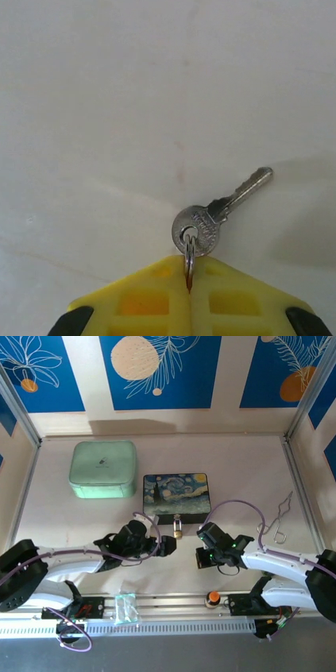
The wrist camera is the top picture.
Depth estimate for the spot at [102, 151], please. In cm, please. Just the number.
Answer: 10.6
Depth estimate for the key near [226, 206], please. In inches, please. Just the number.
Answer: 3.7
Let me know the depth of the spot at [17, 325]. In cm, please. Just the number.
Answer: 13.6
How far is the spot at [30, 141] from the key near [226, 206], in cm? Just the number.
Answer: 7.5
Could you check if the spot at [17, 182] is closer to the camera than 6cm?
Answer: no
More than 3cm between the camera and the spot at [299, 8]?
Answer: yes
